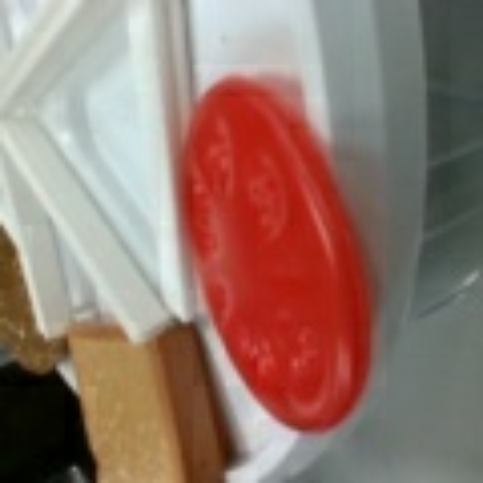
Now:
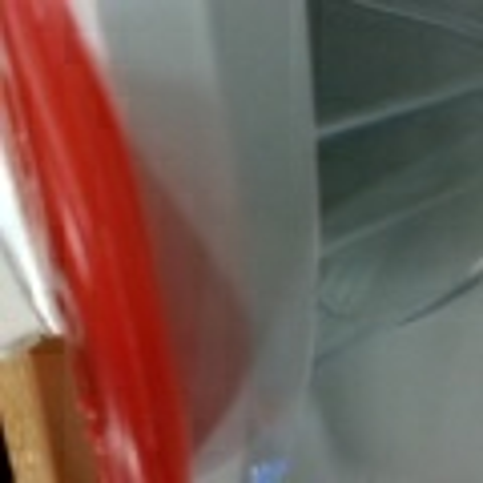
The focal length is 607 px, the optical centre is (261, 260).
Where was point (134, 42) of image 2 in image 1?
[344, 133]
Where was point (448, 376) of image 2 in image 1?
[453, 358]
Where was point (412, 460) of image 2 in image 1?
[423, 433]
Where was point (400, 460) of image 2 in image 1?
[412, 435]
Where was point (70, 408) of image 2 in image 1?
[185, 381]
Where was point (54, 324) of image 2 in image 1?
[185, 313]
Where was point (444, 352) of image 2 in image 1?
[450, 339]
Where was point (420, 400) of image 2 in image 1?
[429, 381]
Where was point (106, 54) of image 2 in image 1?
[330, 139]
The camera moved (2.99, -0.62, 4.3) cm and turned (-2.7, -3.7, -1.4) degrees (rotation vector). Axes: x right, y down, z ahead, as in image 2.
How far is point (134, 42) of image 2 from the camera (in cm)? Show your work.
Match in image 1: (344, 133)
Lens distortion: small
Without the rotation = (344, 133) rotated by (2.7, 3.7, 1.4) degrees = (389, 104)
Parallax in x = 389 − 134 = 255 px
Pixels from centre = 389 − 261 = 128 px
Depth = (focal length × move right − pixels from centre × move ahead) ÷ parallax = (607 × 2.99 − 128 × 4.3) ÷ 255 = (1814.93 − 550.4) ÷ 255 = 1264.53 ÷ 255 = 5.0 cm
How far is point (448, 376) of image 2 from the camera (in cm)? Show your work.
Match in image 1: (453, 358)
Lens distortion: small
Without the rotation = (453, 358) rotated by (2.7, 3.7, 1.4) degrees = (493, 336)
Parallax in x = 493 − 448 = 45 px
Pixels from centre = 493 − 261 = 232 px
Depth = (focal length × move right − pixels from centre × move ahead) ÷ parallax = (607 × 2.99 − 232 × 4.3) ÷ 45 = (1814.93 − 997.6) ÷ 45 = 817.33 ÷ 45 = 18.2 cm
